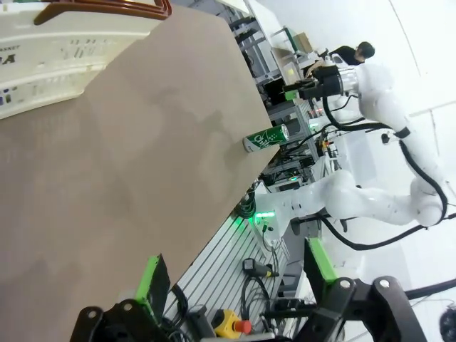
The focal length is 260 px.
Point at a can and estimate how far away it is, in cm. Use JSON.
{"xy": [274, 135], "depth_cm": 73.2}
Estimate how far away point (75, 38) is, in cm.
18.3
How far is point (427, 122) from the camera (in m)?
2.786
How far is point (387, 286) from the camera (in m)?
0.087
